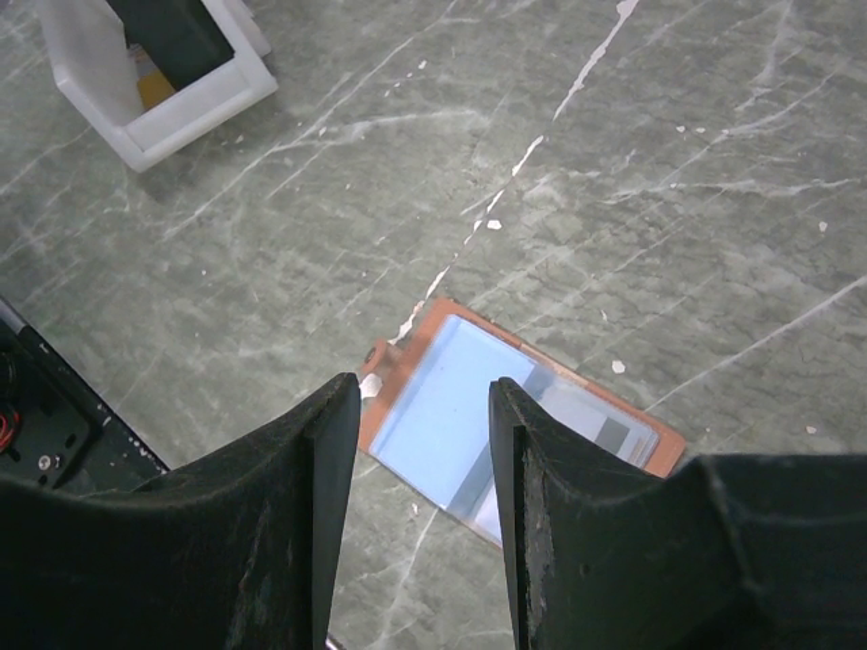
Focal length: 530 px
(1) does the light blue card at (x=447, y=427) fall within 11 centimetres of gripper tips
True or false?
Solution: False
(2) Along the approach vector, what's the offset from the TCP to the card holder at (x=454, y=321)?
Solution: 11.8 centimetres forward.
